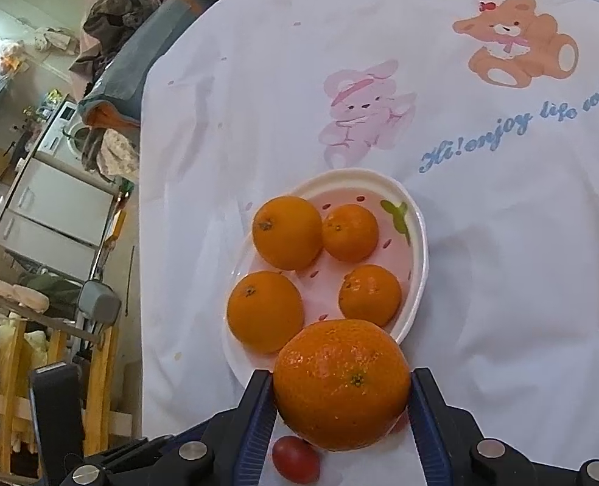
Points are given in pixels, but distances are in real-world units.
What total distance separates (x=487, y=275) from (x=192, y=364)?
273 mm

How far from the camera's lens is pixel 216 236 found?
16.31 inches

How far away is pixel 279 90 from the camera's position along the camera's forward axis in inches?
18.41

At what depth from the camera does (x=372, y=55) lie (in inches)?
15.26

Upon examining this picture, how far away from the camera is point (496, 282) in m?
0.20

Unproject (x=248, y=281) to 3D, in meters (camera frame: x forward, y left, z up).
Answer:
(0.290, 0.040, -0.029)

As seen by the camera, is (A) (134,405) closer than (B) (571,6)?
No

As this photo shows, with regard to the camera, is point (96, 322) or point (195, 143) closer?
point (195, 143)

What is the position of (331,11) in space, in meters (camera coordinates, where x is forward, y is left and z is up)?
(0.478, -0.037, 0.345)

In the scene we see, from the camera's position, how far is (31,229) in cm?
203.8

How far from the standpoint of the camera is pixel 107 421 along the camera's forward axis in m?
1.24

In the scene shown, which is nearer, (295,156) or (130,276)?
(295,156)

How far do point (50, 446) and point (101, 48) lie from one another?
93.7 centimetres

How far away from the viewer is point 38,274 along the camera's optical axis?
1.98 m

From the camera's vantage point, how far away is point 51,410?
0.14m

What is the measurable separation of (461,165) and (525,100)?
78 mm

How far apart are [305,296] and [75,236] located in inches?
99.86

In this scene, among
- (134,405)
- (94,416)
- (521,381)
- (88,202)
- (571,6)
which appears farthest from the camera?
(88,202)

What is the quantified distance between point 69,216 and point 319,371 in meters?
2.76

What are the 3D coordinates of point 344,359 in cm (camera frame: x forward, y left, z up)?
(10.3, -1.3, -3.3)

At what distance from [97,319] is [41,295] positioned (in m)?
0.60

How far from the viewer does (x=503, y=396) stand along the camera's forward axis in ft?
0.56

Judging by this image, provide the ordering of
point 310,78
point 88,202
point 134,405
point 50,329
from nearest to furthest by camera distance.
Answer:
point 310,78
point 134,405
point 50,329
point 88,202
